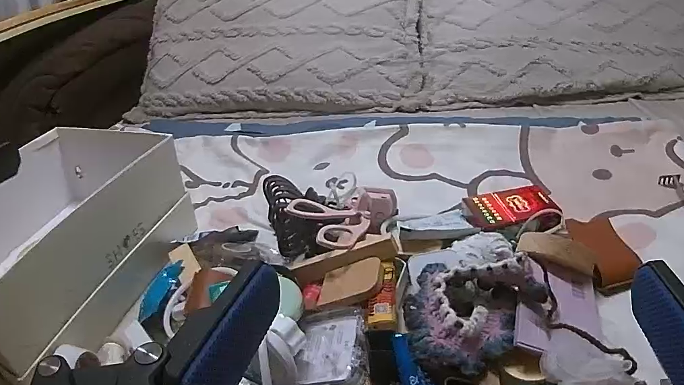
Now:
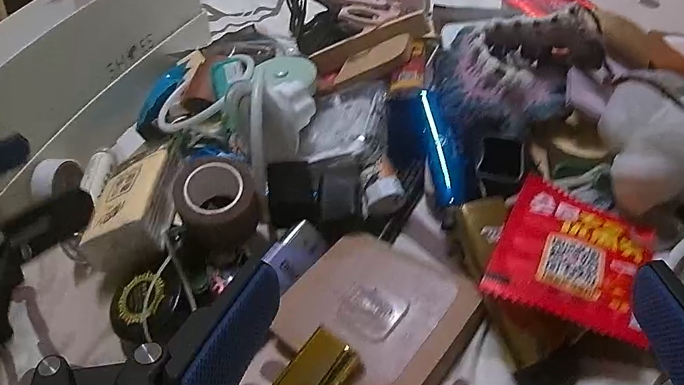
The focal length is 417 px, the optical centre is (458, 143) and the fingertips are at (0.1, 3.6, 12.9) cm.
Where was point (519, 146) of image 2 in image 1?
out of view
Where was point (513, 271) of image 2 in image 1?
out of view
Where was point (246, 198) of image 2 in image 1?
out of view
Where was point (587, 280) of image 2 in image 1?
out of view
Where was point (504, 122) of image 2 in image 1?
[463, 363]
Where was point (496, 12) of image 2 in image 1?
[456, 216]
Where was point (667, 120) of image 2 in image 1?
[593, 365]
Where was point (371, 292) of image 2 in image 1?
out of view
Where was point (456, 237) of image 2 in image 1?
out of view
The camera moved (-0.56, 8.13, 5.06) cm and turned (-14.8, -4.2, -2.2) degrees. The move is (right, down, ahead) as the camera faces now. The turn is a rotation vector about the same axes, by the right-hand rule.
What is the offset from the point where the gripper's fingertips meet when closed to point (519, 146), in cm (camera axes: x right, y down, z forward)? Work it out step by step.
Match in image 1: out of view, so can't triangulate
Depth: about 18.3 cm
Right of the camera = (x - centre x) * depth / focal length = (519 - 458) * 18.3 / 417 = 2.7 cm
Down from the camera = (y - centre y) * depth / focal length = (146 - 143) * 18.3 / 417 = 0.1 cm
Offset = (right, down, depth) - fingertips = (2.7, 0.1, 18.3) - (0.1, 3.6, 12.9) = (2.6, -3.5, 5.4) cm
Is that point where the fingertips would close? no
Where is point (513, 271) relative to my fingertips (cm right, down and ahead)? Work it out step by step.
Match in image 1: out of view, so can't triangulate
Depth: about 13.5 cm
Right of the camera: about 1.9 cm
Down from the camera: about 4.3 cm
Offset = (right, down, depth) - fingertips = (1.9, 4.3, 13.5) - (0.1, 3.6, 12.9) = (1.8, 0.7, 0.6) cm
Is that point where the fingertips would close? yes
